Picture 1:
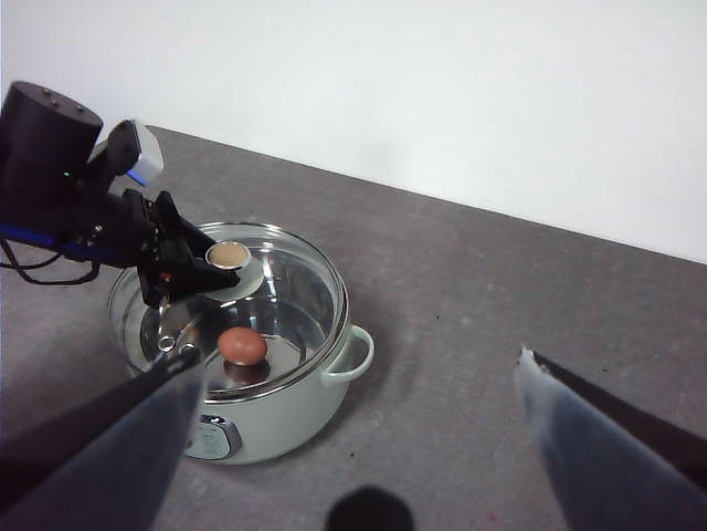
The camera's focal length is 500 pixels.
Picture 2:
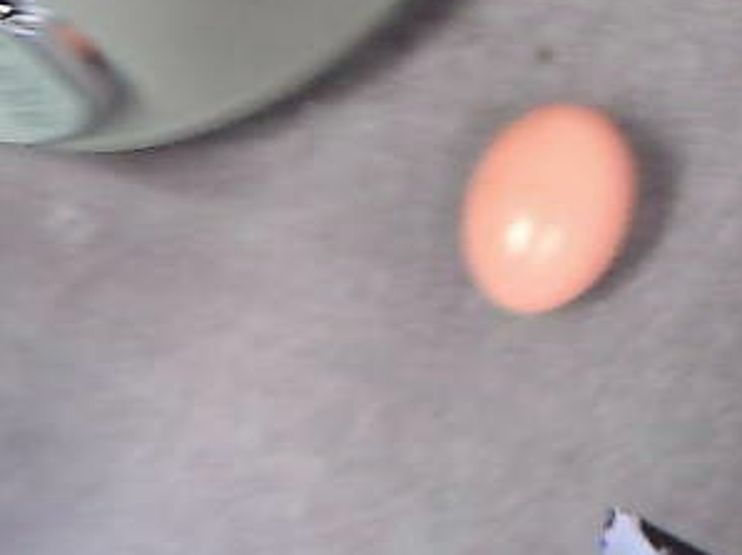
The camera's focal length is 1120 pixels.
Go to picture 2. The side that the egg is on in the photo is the right.
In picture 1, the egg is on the left.
